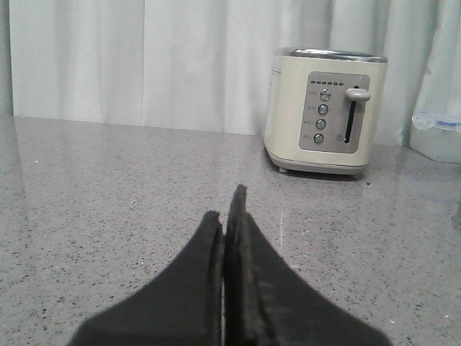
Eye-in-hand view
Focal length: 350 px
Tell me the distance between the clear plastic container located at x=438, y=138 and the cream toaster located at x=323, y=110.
30.5 centimetres
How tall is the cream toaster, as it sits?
17.1 centimetres
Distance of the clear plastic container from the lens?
65.6 centimetres
